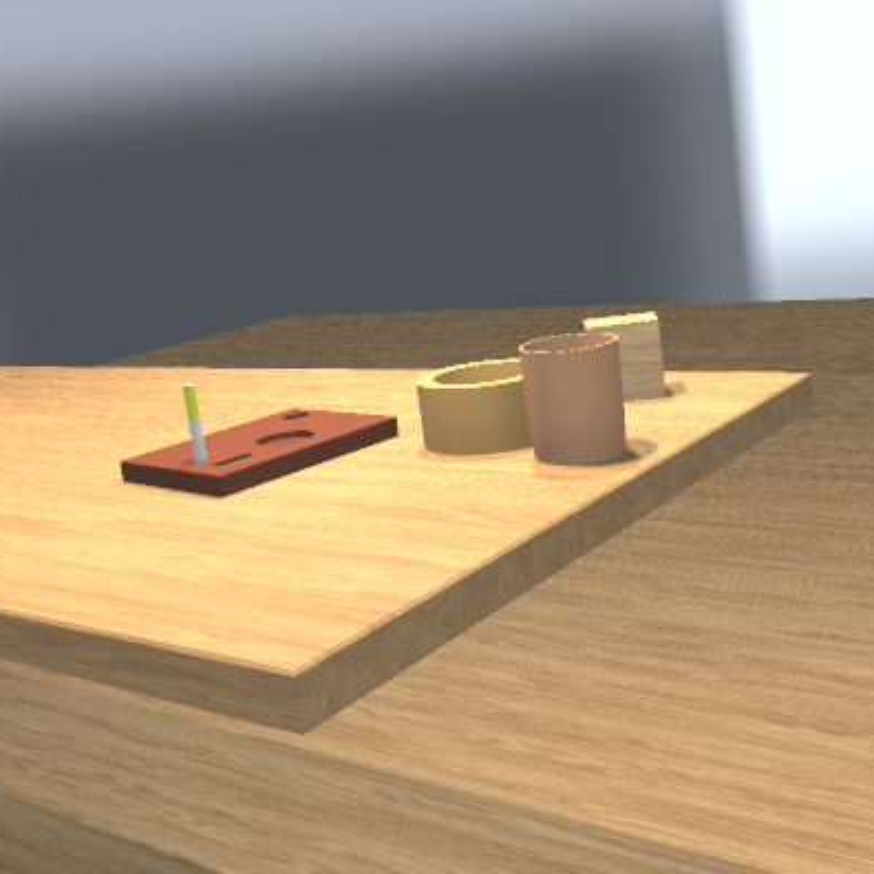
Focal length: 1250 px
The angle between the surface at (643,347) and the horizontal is 90 deg.
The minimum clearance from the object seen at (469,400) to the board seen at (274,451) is 1.3 inches.
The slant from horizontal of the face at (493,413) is 90 deg.
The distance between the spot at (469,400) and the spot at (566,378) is 3.6 inches.
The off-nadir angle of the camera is 77 deg.
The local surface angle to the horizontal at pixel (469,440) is 90 deg.
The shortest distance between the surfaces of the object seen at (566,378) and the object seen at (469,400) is 0.5 inches.
